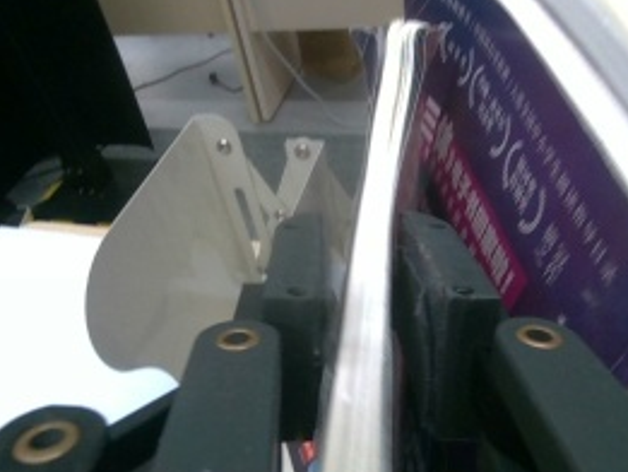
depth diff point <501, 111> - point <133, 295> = -10.9 centimeters
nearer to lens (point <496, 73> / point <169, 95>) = point <496, 73>
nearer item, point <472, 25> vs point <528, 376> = point <528, 376>
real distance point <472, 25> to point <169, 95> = 200.7 centimeters
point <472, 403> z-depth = 7.7 centimeters
